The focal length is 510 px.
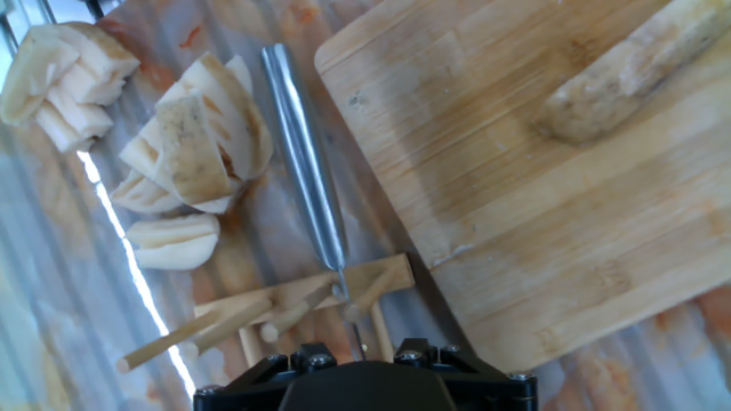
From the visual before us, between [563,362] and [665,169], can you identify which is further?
[563,362]

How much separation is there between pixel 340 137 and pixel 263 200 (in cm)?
7.2

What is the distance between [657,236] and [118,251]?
370 mm

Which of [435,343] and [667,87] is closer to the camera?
[667,87]

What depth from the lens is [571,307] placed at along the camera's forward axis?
0.303 meters

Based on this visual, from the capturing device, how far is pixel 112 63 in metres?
0.361

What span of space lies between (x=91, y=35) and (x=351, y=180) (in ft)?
0.690

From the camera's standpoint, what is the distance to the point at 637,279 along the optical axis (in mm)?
293

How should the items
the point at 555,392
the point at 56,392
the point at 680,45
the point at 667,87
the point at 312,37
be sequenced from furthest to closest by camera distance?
the point at 56,392
the point at 312,37
the point at 555,392
the point at 667,87
the point at 680,45

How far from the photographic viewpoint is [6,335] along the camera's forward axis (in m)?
0.430

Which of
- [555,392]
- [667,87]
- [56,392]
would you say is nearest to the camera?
[667,87]

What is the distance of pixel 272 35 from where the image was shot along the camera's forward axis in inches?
14.00

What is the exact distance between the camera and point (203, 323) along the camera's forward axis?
0.355 metres

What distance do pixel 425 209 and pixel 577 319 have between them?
10.9 centimetres

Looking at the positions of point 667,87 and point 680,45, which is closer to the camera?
point 680,45

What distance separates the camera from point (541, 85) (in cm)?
29.8

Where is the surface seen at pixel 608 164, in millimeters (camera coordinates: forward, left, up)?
(292, -134, 27)

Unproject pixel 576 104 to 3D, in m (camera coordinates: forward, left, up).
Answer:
(0.273, -0.109, 0.057)

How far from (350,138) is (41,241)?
10.58 inches

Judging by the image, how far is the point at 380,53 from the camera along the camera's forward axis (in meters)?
0.320

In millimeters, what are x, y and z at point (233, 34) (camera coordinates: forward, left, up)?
(363, 96, 125)

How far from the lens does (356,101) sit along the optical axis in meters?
0.326

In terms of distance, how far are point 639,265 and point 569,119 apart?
0.304 ft
